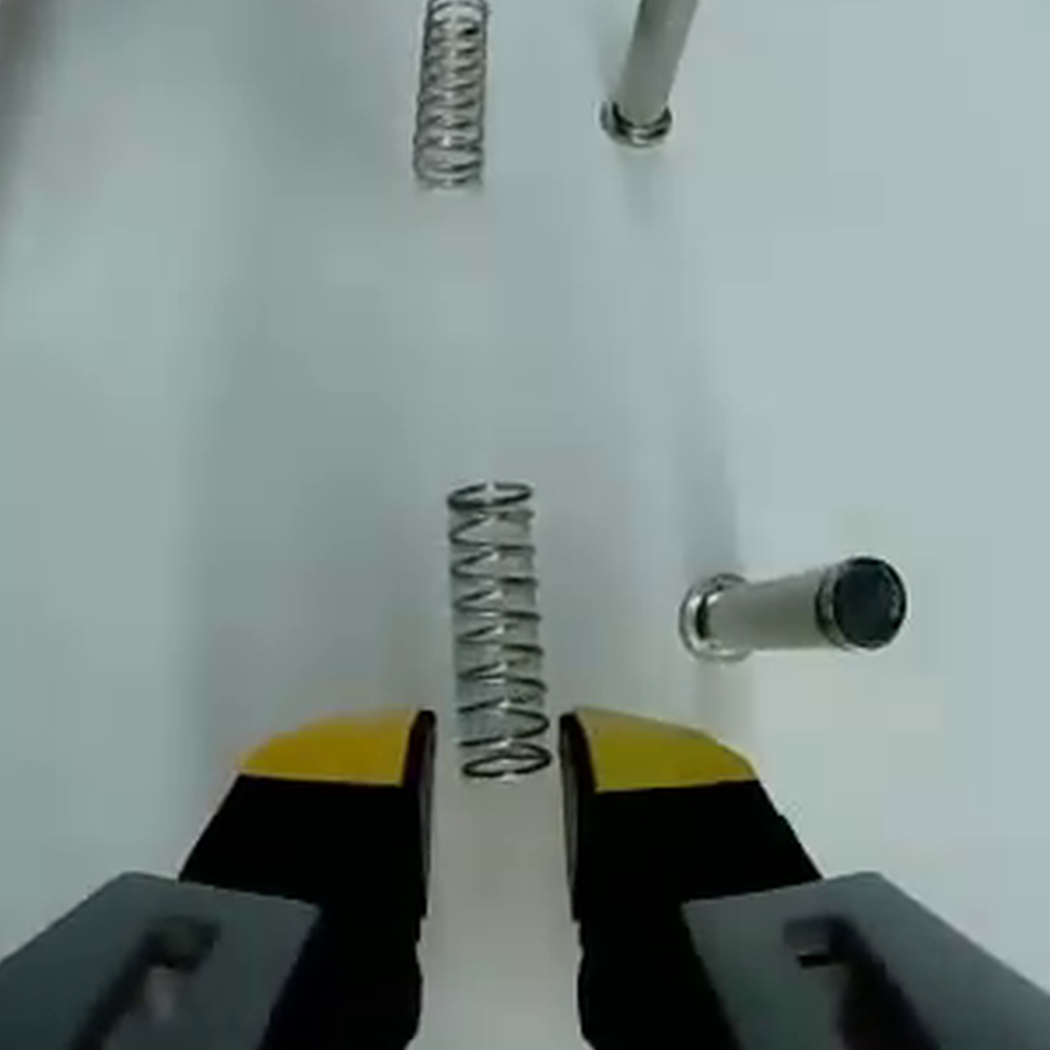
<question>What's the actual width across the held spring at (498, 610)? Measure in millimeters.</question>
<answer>~16 mm.</answer>
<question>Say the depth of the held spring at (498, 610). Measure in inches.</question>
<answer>~5.2 in.</answer>
